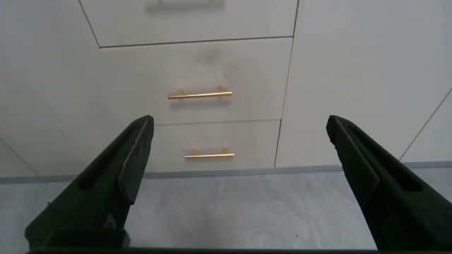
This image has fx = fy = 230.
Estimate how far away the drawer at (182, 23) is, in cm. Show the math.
Actual size ≈ 40.1 cm
Opposite edges: (90, 23), (294, 23)
Size in pixels = 294 − 90 = 204 px
Distance = focal length × actual size / size in pixels = 230 × 40.1 / 204 = 45.2 cm
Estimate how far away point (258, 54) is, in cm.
50.2
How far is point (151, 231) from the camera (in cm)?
68.6
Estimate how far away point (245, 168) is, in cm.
82.0
